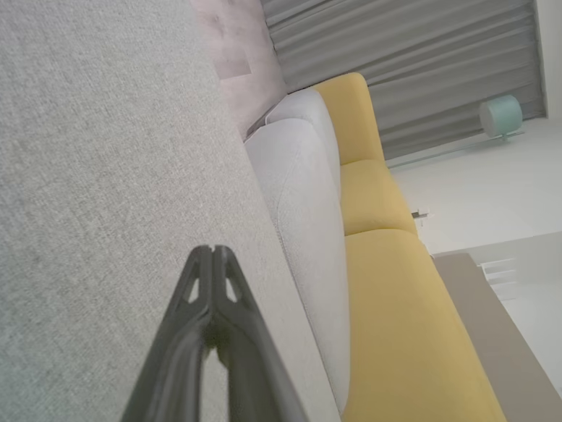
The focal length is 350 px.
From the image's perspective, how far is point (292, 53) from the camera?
3.47m

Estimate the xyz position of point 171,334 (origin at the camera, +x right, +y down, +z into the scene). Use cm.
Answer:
(-2.2, 2.5, 6.9)

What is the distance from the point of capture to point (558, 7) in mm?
3139

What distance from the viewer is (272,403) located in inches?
2.31

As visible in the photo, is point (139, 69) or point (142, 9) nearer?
point (139, 69)

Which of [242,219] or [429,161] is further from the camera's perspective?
[429,161]

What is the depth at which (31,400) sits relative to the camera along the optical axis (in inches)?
4.02

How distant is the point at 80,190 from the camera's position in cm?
14.1

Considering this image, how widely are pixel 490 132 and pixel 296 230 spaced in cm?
299.1

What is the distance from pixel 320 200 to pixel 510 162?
2381mm

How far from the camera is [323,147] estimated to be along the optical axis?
1.65 meters

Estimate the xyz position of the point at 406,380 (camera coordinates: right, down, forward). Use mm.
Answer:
(312, 429, 944)

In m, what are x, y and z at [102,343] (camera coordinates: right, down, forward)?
(-0.074, 0.055, 0.134)

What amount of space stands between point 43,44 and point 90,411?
157 mm

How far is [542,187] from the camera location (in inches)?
92.81

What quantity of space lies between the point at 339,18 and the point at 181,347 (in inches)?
147.17

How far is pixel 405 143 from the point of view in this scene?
3.71m

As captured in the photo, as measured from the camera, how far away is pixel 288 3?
3.32 m

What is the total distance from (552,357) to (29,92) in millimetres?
1976

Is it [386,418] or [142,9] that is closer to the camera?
[142,9]

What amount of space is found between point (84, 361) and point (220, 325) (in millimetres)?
87

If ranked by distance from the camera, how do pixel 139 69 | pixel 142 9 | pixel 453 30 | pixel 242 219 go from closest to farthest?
pixel 139 69, pixel 142 9, pixel 242 219, pixel 453 30

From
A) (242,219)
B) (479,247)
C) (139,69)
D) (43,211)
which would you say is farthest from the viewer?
(479,247)
